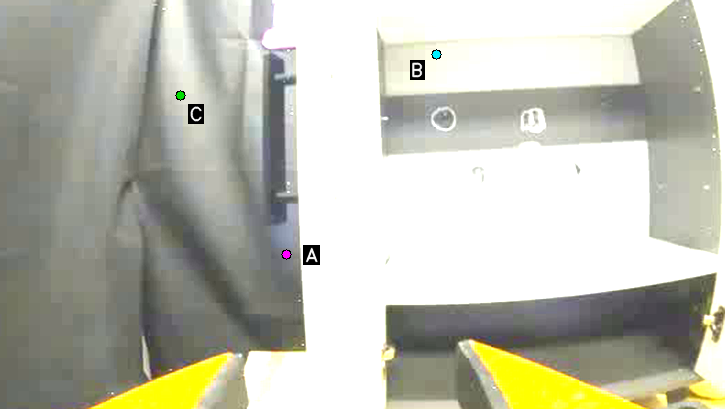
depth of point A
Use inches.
It's roughly 41.1 in from the lens.
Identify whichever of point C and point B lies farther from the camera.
It would be point C.
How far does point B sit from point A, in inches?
I'd say 24.4 in.
